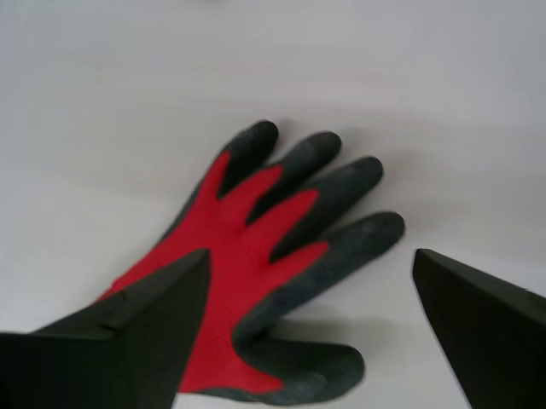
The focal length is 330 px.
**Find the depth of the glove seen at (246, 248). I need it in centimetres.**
18.8 cm.

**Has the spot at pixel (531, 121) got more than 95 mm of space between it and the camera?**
Yep.

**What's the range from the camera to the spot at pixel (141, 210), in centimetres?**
24.3 cm.

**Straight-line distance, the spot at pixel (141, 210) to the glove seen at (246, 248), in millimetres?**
102 mm.

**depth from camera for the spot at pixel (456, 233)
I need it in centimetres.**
19.2 cm.

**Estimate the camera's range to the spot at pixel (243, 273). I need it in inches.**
7.4 in.

